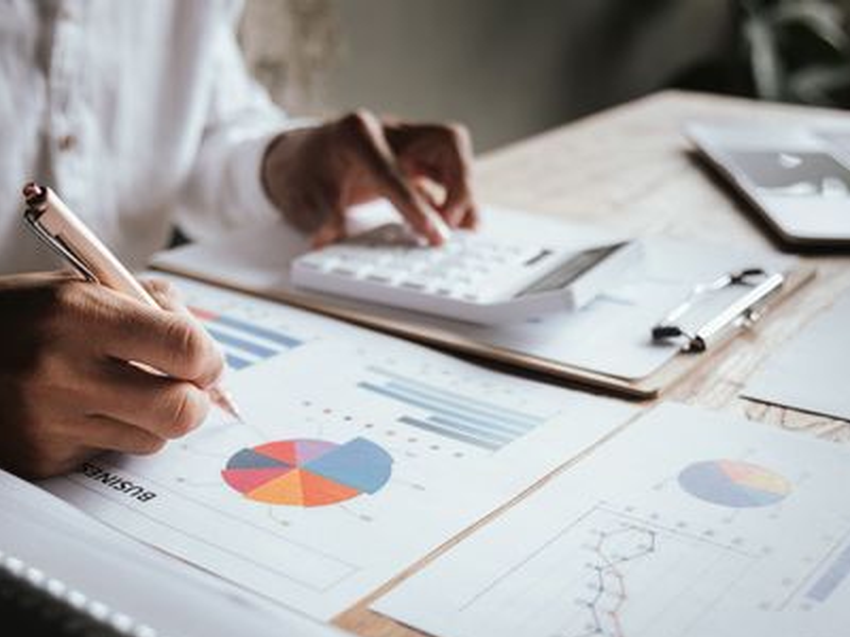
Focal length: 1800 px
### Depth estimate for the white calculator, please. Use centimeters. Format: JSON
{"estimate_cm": 93.0}

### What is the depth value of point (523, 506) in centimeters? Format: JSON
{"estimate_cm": 73.1}

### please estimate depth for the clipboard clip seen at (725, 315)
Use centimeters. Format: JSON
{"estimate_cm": 89.7}

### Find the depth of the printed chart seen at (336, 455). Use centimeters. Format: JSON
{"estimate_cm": 76.6}

